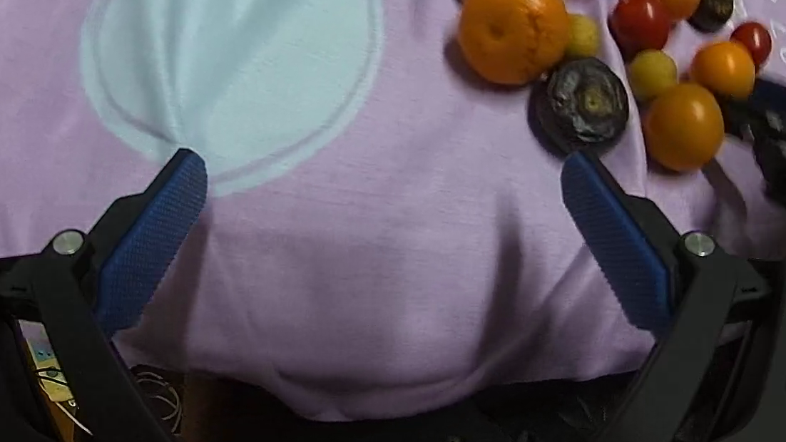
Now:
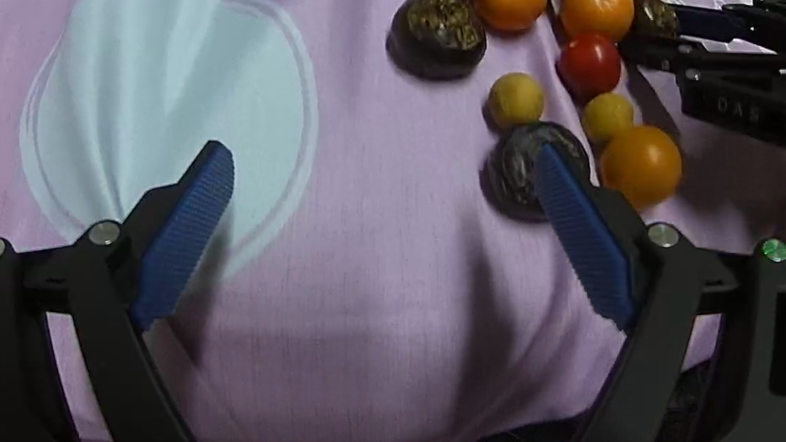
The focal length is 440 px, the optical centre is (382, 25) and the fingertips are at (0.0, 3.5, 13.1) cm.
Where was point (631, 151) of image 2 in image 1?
[676, 107]
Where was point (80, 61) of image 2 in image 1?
out of view
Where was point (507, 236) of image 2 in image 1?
[548, 171]
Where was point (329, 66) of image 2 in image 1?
out of view
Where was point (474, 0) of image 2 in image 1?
out of view
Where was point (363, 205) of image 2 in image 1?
[417, 120]
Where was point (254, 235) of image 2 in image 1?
[308, 139]
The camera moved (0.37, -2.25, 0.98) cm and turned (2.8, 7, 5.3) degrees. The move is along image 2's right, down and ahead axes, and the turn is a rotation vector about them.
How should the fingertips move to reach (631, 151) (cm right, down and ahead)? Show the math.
Match in image 1: (676, 107)
Lens distortion: too large to triangulate
Depth by eye ≈ 14.5 cm
Right of the camera ≈ 9.7 cm
Down from the camera ≈ 4.9 cm
From the fingertips = (right, down, depth) - fingertips = (9.7, 4.9, 14.5) - (0.0, 3.5, 13.1) = (9.7, 1.4, 1.4) cm
Between the fingers? no
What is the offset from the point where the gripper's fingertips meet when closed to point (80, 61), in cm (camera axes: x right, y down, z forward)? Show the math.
Match in image 1: out of view, so can't triangulate
Depth by eye ≈ 16.6 cm
Right of the camera ≈ -13.8 cm
Down from the camera ≈ 1.6 cm
From the fingertips = (right, down, depth) - fingertips = (-13.8, 1.6, 16.6) - (0.0, 3.5, 13.1) = (-13.8, -1.9, 3.5) cm
Between the fingers? no
